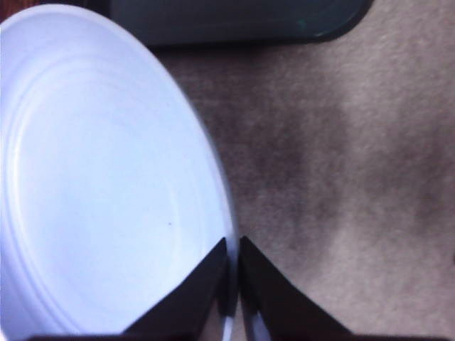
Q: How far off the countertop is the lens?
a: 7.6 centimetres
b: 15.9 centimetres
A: b
